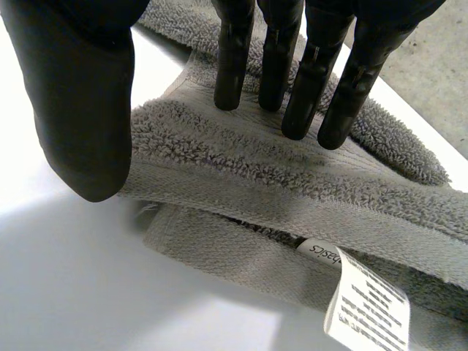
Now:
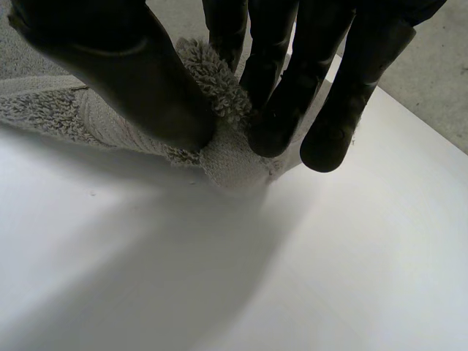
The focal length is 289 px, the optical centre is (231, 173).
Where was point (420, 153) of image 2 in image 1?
out of view
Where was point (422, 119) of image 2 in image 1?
[465, 157]
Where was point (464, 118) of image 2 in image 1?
out of view
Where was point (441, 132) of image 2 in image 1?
out of view
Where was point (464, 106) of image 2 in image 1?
out of view
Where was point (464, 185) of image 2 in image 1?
out of view
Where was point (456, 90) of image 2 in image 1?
out of view
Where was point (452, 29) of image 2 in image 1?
out of view
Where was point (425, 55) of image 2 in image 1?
out of view
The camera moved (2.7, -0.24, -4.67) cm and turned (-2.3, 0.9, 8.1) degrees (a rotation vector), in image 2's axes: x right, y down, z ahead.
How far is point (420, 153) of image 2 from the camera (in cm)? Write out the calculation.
In image 1: out of view, so can't triangulate
Depth ~ 45.2 cm
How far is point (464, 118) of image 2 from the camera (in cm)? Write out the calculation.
In image 1: out of view, so can't triangulate
Depth ~ 53.7 cm
